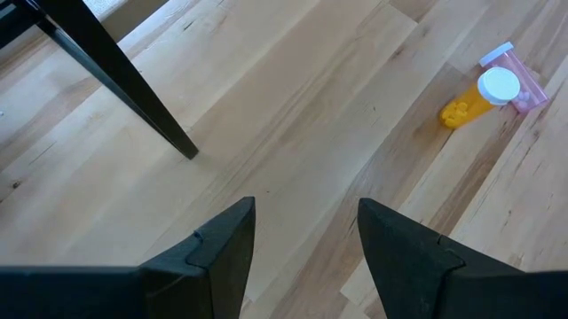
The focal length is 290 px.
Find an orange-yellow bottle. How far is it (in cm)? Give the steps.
Pixel: (495, 89)
Endpoints: (470, 87), (488, 111)
Span in the image = sqrt((488 - 470)**2 + (111 - 87)**2) = 30 px
True span ~ 2.3 cm
Distance = focal length * true span / span in the image = 290 * 2.3 / 30 = 22.2 cm
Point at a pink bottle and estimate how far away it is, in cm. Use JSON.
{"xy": [501, 58], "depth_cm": 26.2}
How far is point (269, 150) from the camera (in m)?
0.25
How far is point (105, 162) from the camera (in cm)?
24.0
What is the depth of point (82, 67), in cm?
26.1
